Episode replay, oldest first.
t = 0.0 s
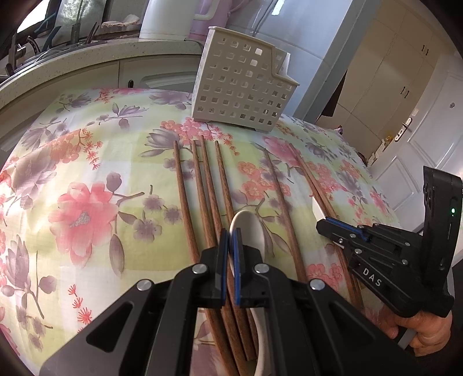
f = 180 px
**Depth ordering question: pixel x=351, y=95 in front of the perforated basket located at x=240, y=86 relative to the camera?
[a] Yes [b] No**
b

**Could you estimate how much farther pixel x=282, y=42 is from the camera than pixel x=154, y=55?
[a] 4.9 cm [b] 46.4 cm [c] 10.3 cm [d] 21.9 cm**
c

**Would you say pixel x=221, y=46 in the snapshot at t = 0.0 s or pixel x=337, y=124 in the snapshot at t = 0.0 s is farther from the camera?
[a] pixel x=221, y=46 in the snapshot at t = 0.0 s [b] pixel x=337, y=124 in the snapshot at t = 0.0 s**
b

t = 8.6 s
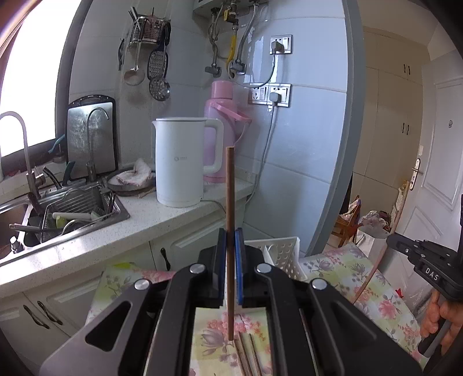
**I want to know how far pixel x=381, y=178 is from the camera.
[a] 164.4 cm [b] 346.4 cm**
a

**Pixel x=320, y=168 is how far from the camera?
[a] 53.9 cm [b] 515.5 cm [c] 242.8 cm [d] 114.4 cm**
a

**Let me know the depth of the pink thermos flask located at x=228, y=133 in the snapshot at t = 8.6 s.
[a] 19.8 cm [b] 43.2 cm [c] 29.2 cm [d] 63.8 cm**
d

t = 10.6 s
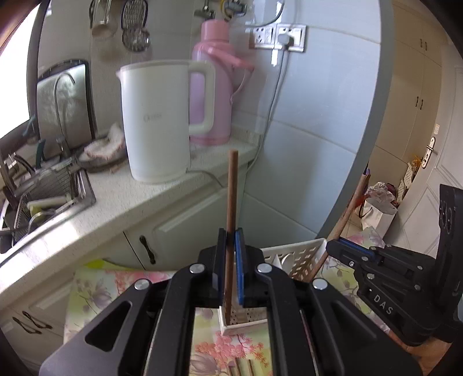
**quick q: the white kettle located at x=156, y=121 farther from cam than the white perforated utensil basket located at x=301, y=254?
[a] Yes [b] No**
a

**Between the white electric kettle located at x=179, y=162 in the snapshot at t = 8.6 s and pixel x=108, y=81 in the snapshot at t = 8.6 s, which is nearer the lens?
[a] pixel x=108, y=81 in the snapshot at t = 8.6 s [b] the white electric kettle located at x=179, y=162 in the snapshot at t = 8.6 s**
b

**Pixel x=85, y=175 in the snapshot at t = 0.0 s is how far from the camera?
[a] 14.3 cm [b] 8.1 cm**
a

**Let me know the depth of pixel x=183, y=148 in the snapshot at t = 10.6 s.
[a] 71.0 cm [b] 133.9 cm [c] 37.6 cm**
c

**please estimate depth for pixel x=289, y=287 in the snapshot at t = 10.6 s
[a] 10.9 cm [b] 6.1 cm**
b

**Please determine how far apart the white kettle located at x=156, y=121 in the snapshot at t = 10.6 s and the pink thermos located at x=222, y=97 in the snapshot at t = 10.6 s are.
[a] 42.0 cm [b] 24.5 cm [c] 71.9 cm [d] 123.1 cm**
b

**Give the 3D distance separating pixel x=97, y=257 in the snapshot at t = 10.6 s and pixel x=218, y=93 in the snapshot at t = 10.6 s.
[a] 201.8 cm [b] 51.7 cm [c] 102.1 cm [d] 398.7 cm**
b

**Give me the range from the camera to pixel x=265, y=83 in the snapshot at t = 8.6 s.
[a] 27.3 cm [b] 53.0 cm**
b

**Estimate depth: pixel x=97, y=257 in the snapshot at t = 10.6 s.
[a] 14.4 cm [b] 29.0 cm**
b

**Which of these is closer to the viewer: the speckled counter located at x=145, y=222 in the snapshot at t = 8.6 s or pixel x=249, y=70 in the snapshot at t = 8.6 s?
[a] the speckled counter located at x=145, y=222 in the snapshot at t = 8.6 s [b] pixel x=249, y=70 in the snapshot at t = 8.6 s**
a

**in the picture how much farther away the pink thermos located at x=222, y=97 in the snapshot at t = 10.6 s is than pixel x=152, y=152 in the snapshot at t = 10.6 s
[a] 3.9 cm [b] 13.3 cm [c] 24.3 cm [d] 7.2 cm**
b

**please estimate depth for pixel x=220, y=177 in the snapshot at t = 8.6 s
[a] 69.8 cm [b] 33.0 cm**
a

